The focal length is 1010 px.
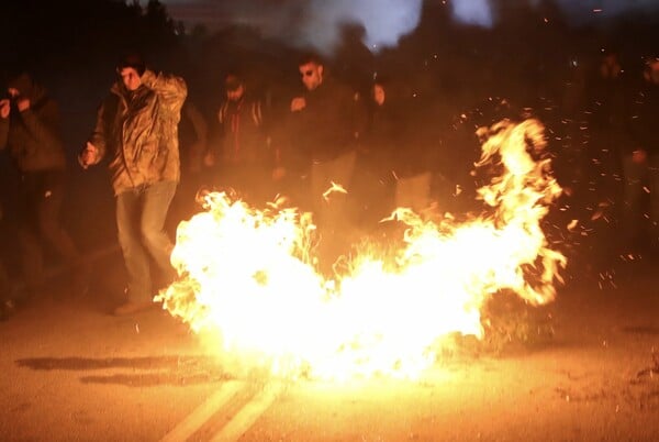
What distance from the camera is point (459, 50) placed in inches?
818

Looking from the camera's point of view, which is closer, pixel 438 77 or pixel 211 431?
pixel 211 431

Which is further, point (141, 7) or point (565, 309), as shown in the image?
point (141, 7)

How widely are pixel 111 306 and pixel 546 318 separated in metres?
3.90

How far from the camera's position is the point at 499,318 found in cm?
821

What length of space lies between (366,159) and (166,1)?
59.6 ft

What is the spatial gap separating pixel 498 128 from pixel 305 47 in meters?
4.87

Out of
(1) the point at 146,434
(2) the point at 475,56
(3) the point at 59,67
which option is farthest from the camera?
(3) the point at 59,67

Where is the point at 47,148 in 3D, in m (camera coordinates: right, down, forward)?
(-2.69, -0.69, 9.66)

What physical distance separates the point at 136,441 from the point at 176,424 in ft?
1.00

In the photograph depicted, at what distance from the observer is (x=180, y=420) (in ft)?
19.6

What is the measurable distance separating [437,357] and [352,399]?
109 cm

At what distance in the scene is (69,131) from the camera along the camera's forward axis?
2353 cm

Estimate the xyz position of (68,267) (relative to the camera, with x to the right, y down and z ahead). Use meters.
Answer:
(-2.62, 0.47, 10.19)

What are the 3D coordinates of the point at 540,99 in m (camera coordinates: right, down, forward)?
(3.79, -2.18, 18.17)

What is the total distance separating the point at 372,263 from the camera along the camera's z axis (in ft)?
25.1

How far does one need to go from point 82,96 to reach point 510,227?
63.4ft

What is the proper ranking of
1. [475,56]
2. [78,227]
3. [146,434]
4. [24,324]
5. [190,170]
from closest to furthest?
[146,434] → [24,324] → [190,170] → [78,227] → [475,56]

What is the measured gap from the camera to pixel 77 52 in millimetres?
24656

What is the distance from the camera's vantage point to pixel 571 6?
73.5 feet

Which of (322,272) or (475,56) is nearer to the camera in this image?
(322,272)

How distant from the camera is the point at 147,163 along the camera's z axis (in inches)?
348

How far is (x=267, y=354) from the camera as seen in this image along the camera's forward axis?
7082 mm
